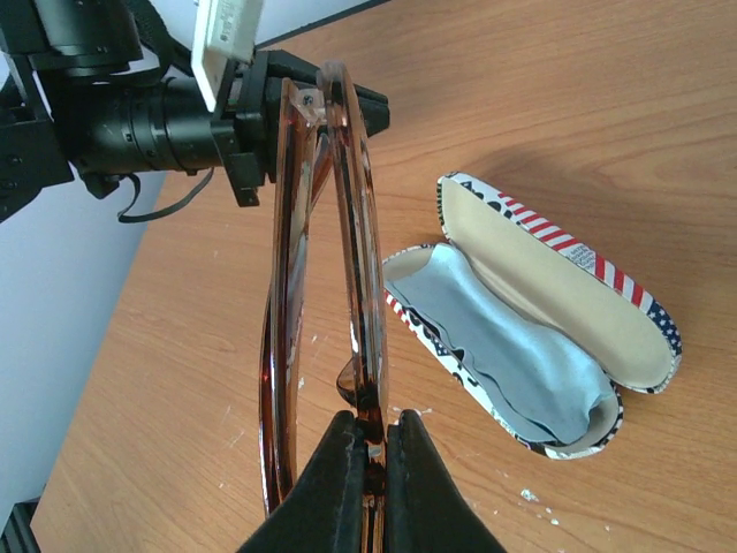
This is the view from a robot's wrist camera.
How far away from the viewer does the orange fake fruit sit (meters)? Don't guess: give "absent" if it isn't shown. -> absent
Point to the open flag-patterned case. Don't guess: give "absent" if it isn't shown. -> x=541, y=311
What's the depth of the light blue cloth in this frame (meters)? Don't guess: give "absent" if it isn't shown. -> 0.242
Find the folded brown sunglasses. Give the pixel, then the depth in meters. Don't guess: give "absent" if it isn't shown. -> x=328, y=265, 0.387 m
